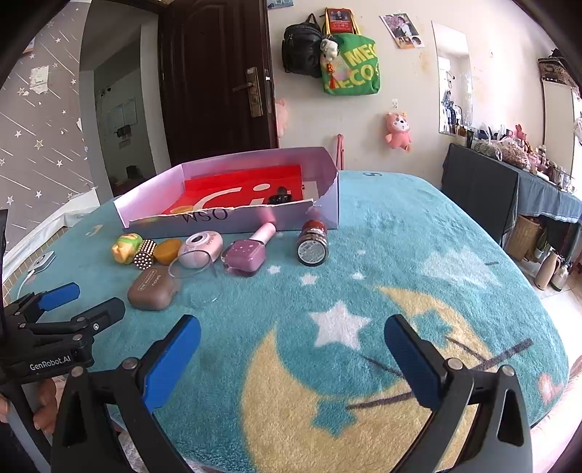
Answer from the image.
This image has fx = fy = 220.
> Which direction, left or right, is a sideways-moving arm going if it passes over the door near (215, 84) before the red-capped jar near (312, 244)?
right
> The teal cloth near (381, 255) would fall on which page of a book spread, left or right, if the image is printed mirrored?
left
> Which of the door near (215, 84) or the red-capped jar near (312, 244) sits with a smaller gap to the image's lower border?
the red-capped jar
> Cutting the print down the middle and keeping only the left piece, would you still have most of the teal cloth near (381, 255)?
no
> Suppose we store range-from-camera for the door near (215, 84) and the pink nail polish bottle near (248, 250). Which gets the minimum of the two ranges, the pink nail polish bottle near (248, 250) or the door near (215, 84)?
the pink nail polish bottle
